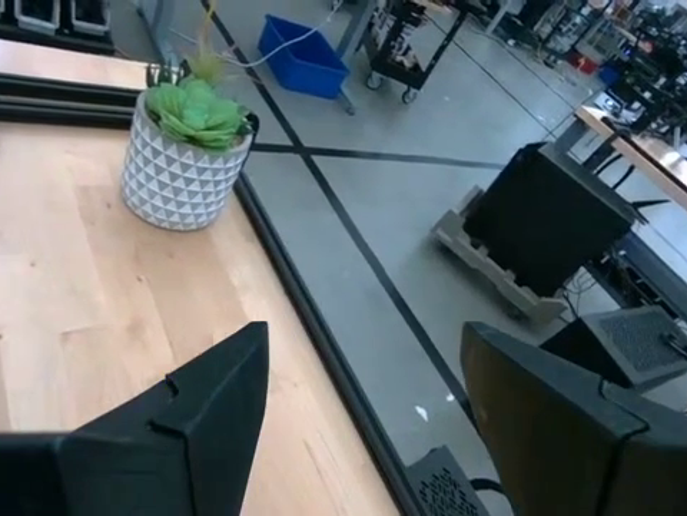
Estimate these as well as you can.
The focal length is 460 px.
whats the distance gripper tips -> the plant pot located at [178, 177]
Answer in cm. Straight-line range from the fingertips to the plant pot located at [178, 177]: 43.5 centimeters.
